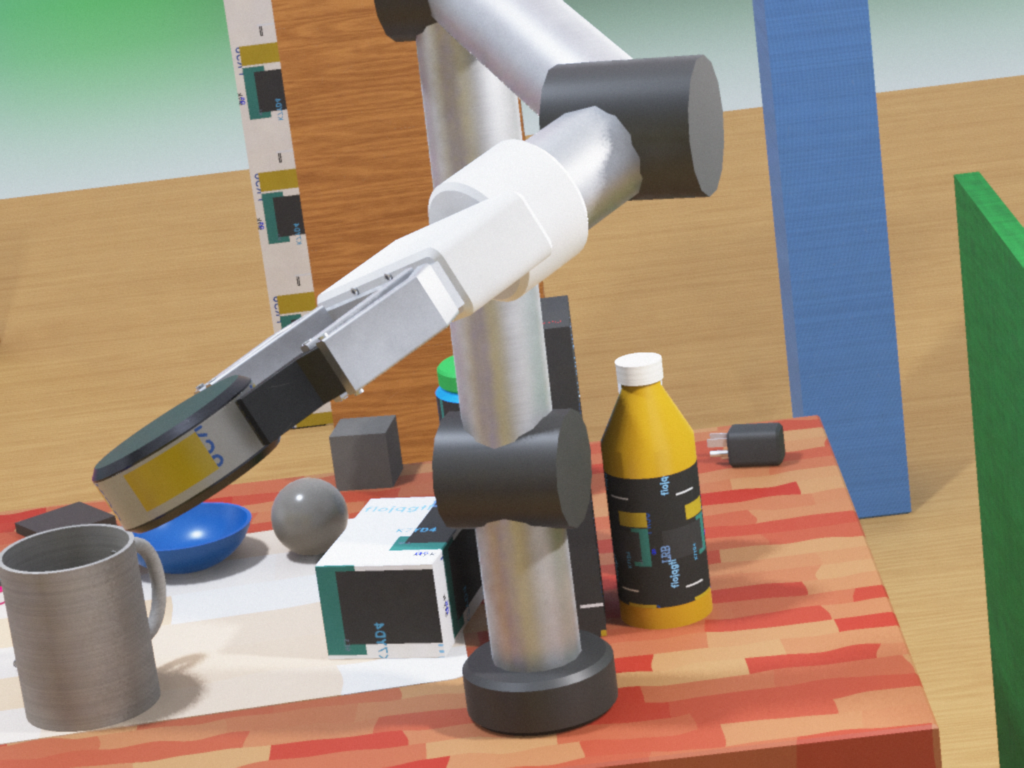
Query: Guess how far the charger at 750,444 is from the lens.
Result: Maybe 209cm.
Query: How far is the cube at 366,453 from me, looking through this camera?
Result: Roughly 215cm.
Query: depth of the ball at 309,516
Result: Looks like 200cm.
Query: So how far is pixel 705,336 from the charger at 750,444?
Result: 265cm
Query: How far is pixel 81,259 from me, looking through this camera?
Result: About 587cm.
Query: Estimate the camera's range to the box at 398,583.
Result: It's about 180cm away.
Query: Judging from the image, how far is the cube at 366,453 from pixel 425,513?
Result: roughly 28cm
